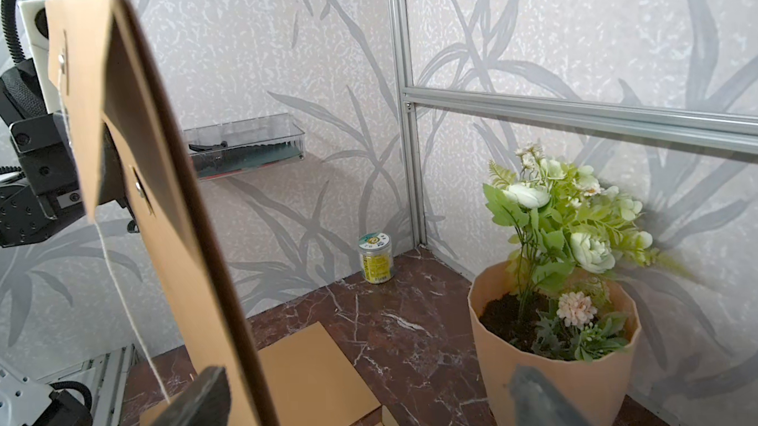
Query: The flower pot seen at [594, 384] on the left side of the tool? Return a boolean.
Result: False
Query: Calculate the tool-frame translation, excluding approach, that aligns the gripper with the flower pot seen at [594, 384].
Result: Right by 0.247 m, down by 0.290 m.
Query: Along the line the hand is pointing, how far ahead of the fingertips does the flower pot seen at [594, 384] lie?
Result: 0.206 m.
